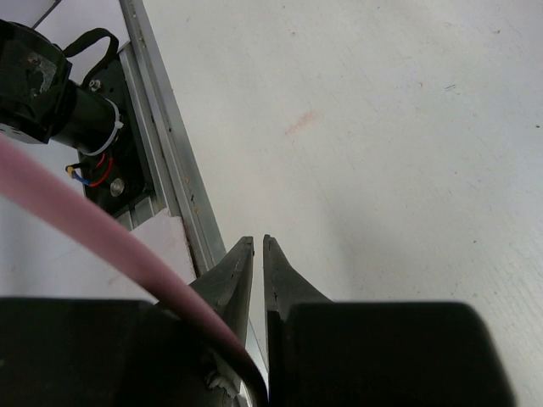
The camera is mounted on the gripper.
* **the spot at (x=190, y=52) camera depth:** 351 mm
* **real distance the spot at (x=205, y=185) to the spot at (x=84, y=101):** 149 mm
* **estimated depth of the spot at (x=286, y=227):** 256 mm
